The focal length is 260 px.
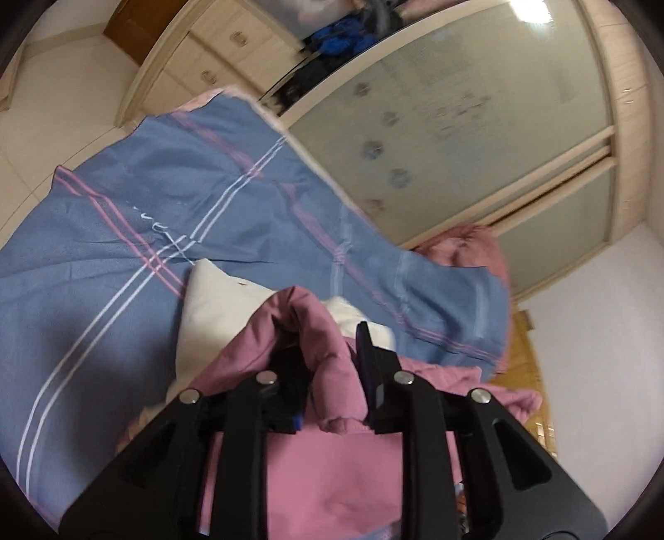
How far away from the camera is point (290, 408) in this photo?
2.69 inches

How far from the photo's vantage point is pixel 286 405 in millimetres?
69

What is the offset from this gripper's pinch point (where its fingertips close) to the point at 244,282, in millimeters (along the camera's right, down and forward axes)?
(-110, -12, 178)

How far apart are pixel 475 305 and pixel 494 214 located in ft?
1.84

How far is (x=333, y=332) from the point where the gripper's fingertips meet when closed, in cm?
4.2

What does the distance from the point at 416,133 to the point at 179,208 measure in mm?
808

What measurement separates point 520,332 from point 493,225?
84.1 centimetres

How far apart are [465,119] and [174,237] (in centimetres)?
94.8

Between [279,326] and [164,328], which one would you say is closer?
[279,326]

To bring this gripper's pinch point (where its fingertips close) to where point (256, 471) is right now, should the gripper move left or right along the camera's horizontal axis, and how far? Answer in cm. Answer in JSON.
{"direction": "left", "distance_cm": 1.7}

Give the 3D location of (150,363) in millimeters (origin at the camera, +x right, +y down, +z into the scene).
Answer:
(-177, 97, 189)

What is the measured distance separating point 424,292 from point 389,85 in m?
0.70

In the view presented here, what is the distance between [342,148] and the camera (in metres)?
0.85

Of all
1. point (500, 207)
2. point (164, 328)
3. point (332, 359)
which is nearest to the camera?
point (332, 359)

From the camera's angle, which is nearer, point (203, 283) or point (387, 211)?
point (203, 283)

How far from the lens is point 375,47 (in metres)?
0.56

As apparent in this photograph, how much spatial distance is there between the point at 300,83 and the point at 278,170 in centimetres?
42.3

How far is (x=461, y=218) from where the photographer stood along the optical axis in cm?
103.5

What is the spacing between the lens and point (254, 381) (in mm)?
73

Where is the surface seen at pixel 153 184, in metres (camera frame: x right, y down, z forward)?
(-0.245, -0.110, 0.276)

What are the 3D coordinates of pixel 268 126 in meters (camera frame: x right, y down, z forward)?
(-0.178, -0.387, 0.631)

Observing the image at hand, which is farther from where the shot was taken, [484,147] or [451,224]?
[451,224]

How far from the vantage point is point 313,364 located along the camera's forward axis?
0.279 ft

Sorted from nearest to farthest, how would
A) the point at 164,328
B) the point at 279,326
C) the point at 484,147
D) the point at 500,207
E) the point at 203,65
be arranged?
the point at 279,326 → the point at 164,328 → the point at 203,65 → the point at 484,147 → the point at 500,207

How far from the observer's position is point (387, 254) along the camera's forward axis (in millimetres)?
874

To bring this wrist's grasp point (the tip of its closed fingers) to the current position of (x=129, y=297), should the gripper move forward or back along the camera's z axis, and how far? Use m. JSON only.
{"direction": "forward", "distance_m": 0.068}

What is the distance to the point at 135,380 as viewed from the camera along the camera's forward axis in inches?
6.61
